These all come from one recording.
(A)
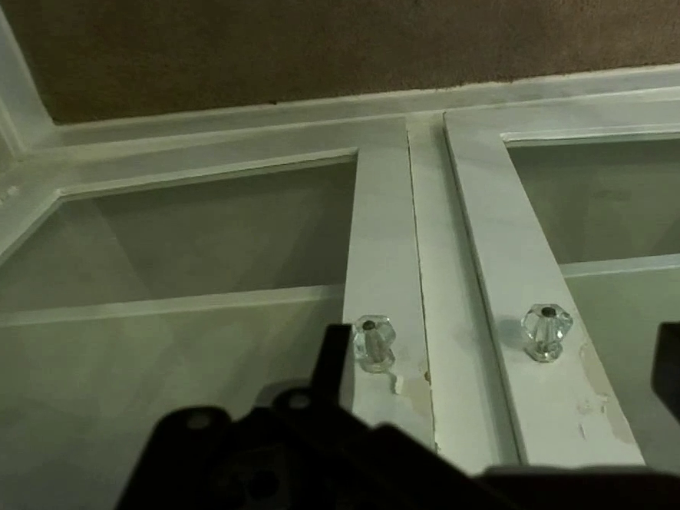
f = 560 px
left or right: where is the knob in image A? right
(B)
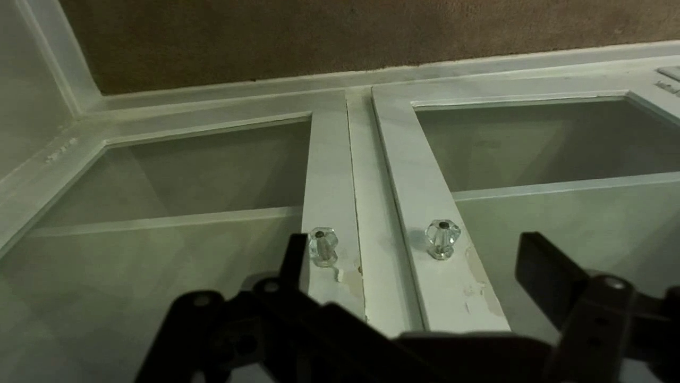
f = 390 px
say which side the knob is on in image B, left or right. right
